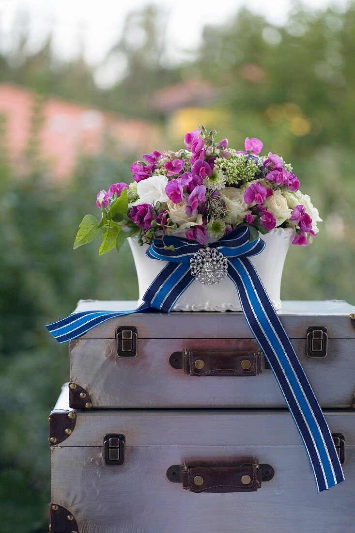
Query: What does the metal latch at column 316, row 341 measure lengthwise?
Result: approx. 0.040m
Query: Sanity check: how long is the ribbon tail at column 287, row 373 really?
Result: approx. 0.324m
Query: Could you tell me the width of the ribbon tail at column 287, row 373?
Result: approx. 0.037m
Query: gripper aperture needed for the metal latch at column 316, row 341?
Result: approx. 0.028m
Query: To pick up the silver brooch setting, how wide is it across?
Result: approx. 0.050m
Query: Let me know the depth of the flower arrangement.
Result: approx. 1.089m
